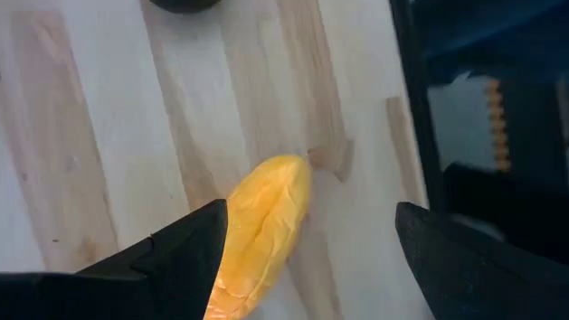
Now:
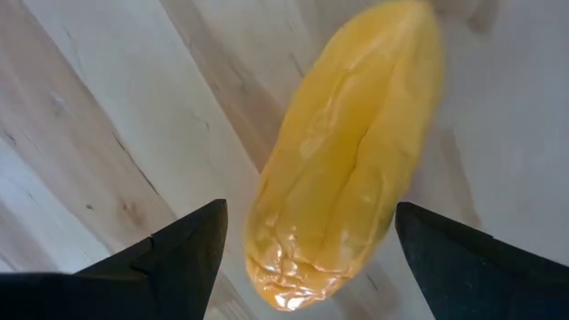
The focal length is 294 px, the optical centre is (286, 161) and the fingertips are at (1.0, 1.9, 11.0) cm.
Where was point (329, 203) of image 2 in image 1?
[243, 250]
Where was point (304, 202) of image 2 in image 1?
[228, 248]
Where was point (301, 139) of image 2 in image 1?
[233, 215]
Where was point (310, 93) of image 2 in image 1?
[242, 190]
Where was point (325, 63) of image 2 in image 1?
[251, 178]
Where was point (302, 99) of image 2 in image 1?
[237, 192]
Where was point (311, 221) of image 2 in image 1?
[231, 260]
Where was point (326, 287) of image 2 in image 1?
[233, 310]
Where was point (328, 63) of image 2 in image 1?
[253, 178]
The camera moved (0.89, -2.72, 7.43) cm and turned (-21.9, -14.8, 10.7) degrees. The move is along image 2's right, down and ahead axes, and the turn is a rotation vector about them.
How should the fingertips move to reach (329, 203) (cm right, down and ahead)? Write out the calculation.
In image 1: (243, 250)
Lens distortion: small
With the camera's turn undone = (243, 250) rotated by (21.9, 14.8, -10.7) degrees = (326, 134)
Shift in y = 134 − 203 = -69 px
Pixels from centre = 134 − 161 = -27 px
Depth = (focal length × move down − pixels from centre × move ahead) / shift = (294 × (-2.72) − (-27) × 7.43) / (-69) = (-799.68 − (-200.61)) / (-69) = -599.07 / (-69) = 8.7 cm
Right of the camera = (x − centre x) × depth / focal length = (329 − 286) × 8.7 / 294 = 1.3 cm
Down from the camera = (y − centre y) × depth / focal length = (203 − 161) × 8.7 / 294 = 1.2 cm
Offset = (right, down, depth) − fingertips = (1.3, 1.2, 8.7) − (1.0, 1.9, 11.0) = (0.3, -0.7, -2.3) cm
Would closing now pinch that exact spot? maybe
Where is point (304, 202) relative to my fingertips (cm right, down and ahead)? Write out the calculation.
In image 1: (228, 248)
Lens distortion: small
With the camera's turn undone = (228, 248) rotated by (21.9, 14.8, -10.7) degrees = (312, 135)
Shift in y = 135 − 202 = -67 px
Pixels from centre = 135 − 161 = -26 px
Depth = (focal length × move down − pixels from centre × move ahead) / shift = (294 × (-2.72) − (-26) × 7.43) / (-67) = (-799.68 − (-193.18)) / (-67) = -606.5 / (-67) = 9.1 cm
Right of the camera = (x − centre x) × depth / focal length = (304 − 286) × 9.1 / 294 = 0.6 cm
Down from the camera = (y − centre y) × depth / focal length = (202 − 161) × 9.1 / 294 = 1.3 cm
Offset = (right, down, depth) − fingertips = (0.6, 1.3, 9.1) − (1.0, 1.9, 11.0) = (-0.4, -0.6, -1.9) cm
Would closing now pinch that exact spot? maybe
